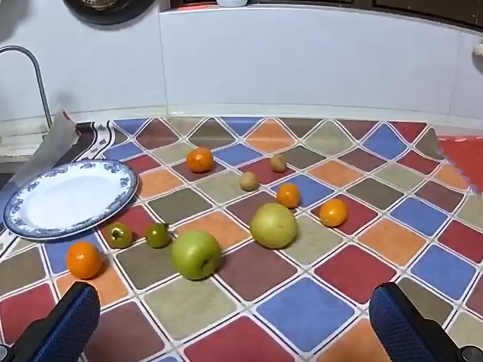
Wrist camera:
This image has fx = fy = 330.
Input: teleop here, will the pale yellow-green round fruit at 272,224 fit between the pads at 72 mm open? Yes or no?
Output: yes
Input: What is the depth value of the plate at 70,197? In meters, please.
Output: 0.461
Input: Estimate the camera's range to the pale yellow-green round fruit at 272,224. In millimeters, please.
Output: 343
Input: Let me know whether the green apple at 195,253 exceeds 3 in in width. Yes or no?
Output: no
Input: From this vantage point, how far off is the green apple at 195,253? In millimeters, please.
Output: 306
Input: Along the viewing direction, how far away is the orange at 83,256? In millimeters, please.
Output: 310
